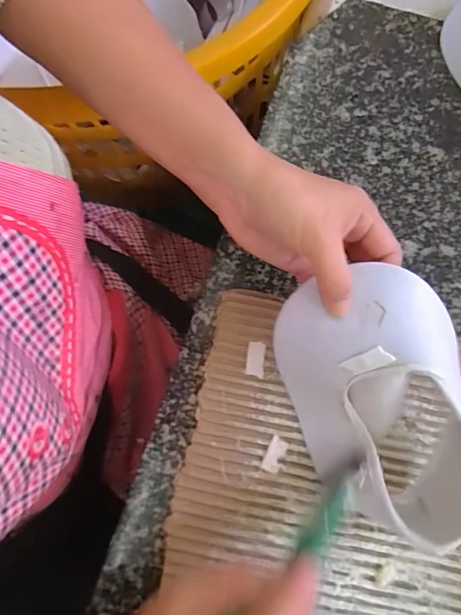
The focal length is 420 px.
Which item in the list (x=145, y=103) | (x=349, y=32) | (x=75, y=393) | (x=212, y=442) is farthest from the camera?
(x=349, y=32)

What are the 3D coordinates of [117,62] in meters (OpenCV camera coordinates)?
(-0.058, -0.135, 0.241)

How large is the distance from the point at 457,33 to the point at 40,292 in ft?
1.262

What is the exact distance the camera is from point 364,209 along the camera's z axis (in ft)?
0.754

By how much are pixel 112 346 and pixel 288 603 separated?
0.259 metres

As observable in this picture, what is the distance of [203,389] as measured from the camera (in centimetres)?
30.7

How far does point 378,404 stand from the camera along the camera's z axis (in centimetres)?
24.6

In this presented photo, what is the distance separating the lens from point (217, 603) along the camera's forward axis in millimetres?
196

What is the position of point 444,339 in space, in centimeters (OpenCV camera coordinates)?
(12.7, 1.8, 22.4)

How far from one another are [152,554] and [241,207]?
0.780 ft

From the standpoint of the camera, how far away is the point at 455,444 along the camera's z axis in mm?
242

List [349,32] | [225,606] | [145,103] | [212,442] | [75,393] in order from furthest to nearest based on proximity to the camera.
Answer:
[349,32]
[212,442]
[75,393]
[145,103]
[225,606]

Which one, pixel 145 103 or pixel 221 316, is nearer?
pixel 145 103

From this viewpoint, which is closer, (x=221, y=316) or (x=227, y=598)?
(x=227, y=598)

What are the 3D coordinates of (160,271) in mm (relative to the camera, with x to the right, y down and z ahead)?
(-64, -38, 441)

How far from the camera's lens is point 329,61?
0.343 metres

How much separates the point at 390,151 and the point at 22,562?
54.8cm

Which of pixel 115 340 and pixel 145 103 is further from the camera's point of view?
pixel 115 340

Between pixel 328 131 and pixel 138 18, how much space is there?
16.0cm

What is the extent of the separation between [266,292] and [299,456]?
0.393 feet

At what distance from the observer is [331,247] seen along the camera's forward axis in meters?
0.215

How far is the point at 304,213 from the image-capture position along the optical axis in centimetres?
21.1

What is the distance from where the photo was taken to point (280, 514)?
282 mm
